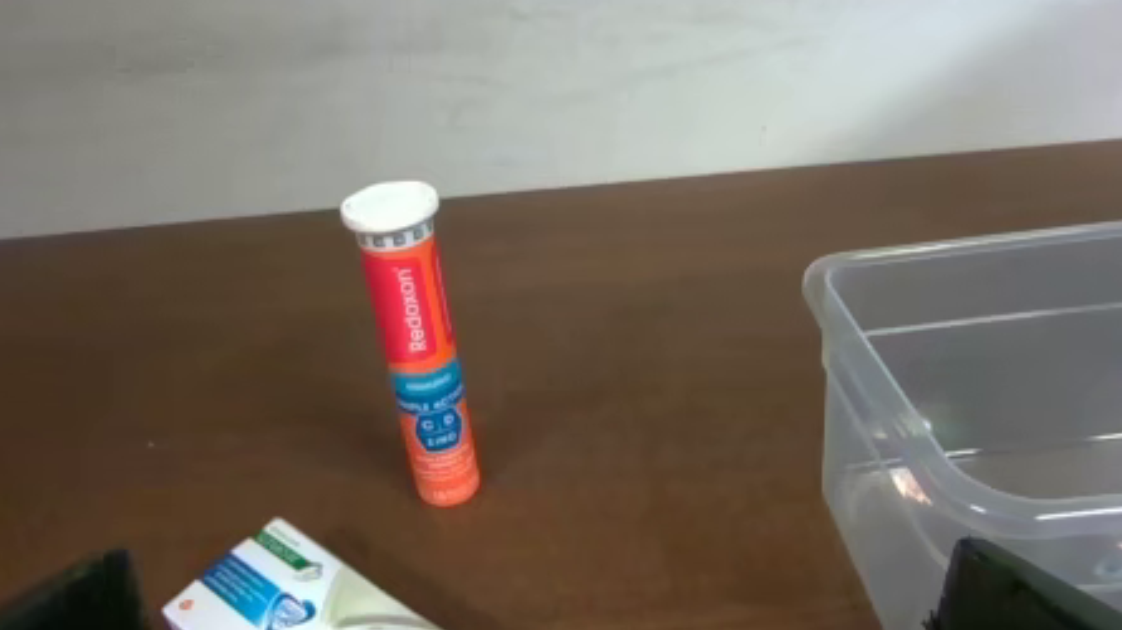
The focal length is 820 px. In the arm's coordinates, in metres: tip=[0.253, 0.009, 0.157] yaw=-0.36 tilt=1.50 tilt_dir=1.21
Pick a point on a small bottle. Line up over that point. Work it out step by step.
Small bottle: at (387, 210)
Where the gripper would land: below the image
Offset right in the image ≈ -0.056 m
Offset up in the image ≈ 0.191 m
Image right, in the arm's axes = (cos(yaw), sin(yaw)) = (cos(-0.36), sin(-0.36)) = (0.936, -0.352)
Image up, in the arm's axes = (-sin(yaw), cos(yaw)) = (0.352, 0.936)
Move = offset right * image right + offset up * image up = -0.056 * (0.936, -0.352) + 0.191 * (0.352, 0.936) = (0.015, 0.198) m
Goal = tip + move = (0.253, 0.009) + (0.015, 0.198) = (0.268, 0.207) m
Distance to move = sqrt(0.015^2 + 0.198^2) = 0.199 m
Lined up before moving (within 0.02 m)? 0.199 >= 0.02, so no
